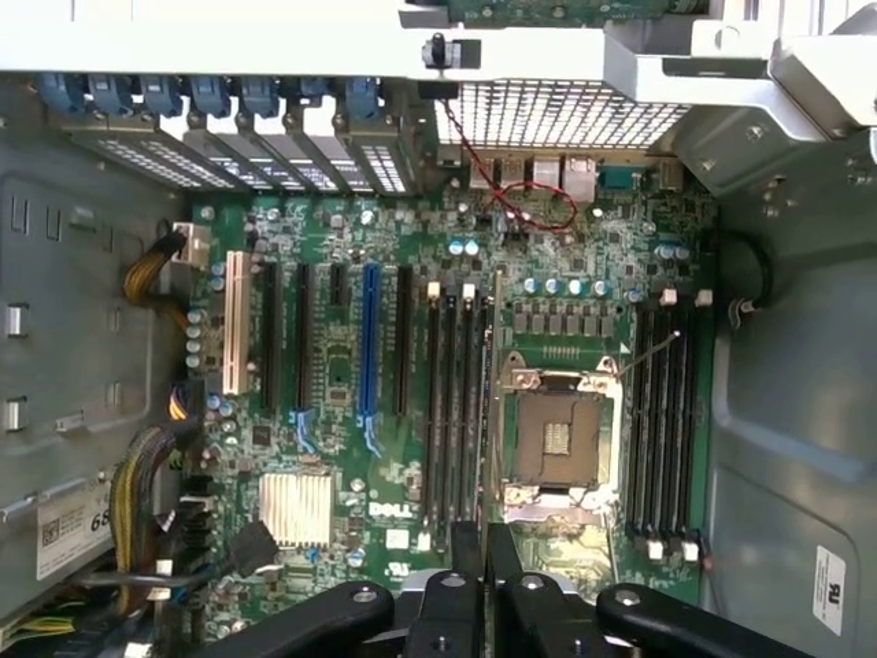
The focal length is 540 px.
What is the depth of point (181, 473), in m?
0.336
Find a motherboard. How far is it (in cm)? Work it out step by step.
Pixel: (418, 366)
Opposite edges: (206, 417), (709, 380)
Size in pixels = √((709 - 206)² + (417 - 380)²) = 504 px
Real size ≈ 30.6 cm
Depth = focal length × real size / size in pixels = 540 × 30.6 / 504 = 32.8 cm
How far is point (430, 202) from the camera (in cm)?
33.1
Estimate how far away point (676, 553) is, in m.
0.318
